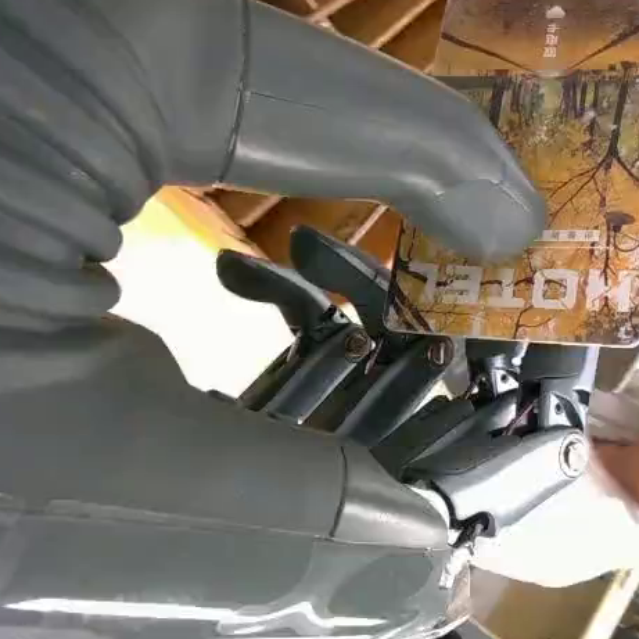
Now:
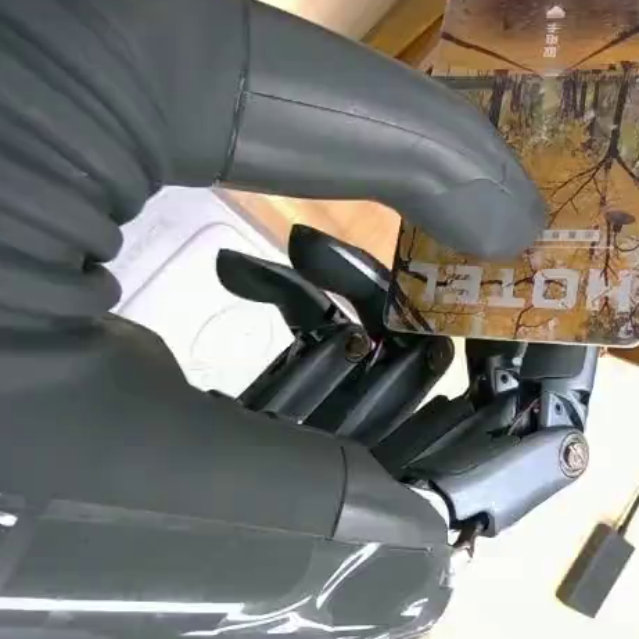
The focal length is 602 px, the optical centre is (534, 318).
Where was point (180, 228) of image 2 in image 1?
out of view
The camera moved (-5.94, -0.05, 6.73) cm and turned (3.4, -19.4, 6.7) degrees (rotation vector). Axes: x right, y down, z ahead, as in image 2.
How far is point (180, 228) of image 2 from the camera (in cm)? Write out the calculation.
Same point in image 1: out of view, so can't triangulate
Depth by eye ≈ 21.3 cm
